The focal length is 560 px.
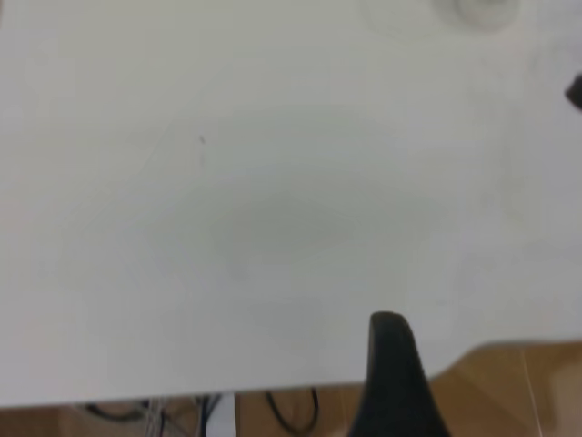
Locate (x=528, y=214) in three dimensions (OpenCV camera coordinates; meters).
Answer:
(0.207, -0.010, 0.502)

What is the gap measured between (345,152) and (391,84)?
0.294ft

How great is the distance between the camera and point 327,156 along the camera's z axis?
1.732 feet

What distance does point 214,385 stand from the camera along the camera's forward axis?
45.4cm

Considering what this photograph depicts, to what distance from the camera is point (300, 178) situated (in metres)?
0.520

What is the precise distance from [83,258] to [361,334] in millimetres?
434

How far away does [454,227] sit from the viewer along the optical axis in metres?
0.499

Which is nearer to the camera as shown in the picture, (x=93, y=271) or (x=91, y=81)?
(x=93, y=271)

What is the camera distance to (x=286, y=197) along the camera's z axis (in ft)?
1.684

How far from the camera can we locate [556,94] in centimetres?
54.6

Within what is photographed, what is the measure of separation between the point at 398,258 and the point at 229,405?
791mm

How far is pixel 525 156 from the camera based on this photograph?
52.3 centimetres

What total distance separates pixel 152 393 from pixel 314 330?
0.141 meters

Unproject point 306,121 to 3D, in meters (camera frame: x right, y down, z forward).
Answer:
(0.009, -0.101, 0.542)

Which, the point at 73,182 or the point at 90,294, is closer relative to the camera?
the point at 90,294

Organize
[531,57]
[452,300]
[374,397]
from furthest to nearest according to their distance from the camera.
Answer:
[531,57] → [452,300] → [374,397]

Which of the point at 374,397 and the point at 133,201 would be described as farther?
the point at 133,201

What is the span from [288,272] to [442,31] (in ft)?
0.985

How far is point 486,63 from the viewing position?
56.1 centimetres

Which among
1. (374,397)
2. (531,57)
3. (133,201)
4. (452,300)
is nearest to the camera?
(374,397)

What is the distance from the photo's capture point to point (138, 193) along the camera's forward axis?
518mm

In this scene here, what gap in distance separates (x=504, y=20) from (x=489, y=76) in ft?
0.232

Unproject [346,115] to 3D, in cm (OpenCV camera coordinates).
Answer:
(4.8, -10.7, 54.3)
